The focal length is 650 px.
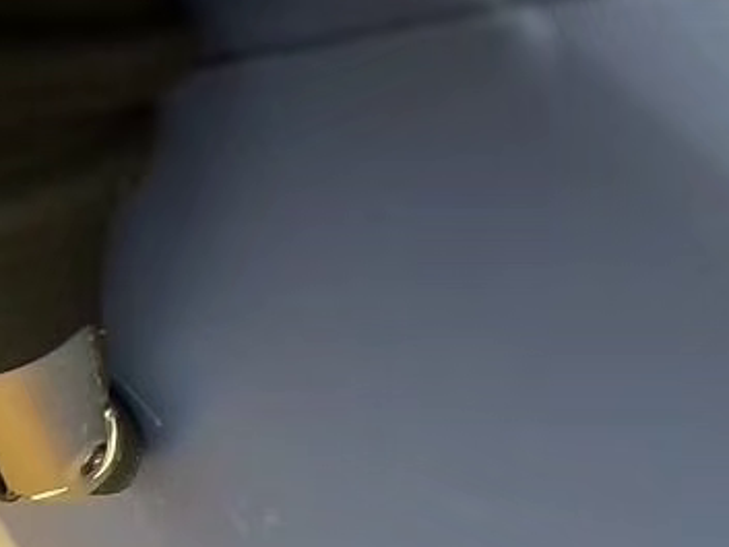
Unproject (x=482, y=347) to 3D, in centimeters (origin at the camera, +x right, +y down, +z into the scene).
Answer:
(1.2, 0.8, 7.3)

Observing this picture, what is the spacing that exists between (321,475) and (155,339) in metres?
0.031

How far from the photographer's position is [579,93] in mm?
58

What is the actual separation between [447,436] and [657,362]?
0.081 feet

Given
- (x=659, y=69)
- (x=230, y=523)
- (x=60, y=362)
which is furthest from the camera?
(x=230, y=523)

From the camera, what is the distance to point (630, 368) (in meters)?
0.068

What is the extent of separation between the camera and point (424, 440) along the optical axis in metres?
0.082

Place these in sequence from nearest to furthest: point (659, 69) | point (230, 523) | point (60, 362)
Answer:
point (659, 69) < point (60, 362) < point (230, 523)

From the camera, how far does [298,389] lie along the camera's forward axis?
0.086 metres

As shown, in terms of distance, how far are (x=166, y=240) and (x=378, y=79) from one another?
3.5 cm

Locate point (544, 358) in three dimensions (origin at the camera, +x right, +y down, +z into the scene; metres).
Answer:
(0.018, 0.009, 0.071)

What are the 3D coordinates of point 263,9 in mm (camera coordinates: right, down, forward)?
(-10, -25, 62)

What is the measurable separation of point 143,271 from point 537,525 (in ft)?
0.193

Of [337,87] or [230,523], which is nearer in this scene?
[337,87]

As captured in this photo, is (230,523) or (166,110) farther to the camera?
(230,523)

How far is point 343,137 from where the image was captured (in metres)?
0.066

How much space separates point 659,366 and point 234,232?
46mm

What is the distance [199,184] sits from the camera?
7.4 cm

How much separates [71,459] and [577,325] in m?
0.068

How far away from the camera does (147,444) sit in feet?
0.347

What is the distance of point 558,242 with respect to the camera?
0.064 metres

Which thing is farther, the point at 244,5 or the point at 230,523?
the point at 230,523

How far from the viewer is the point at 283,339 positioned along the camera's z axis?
0.272 feet
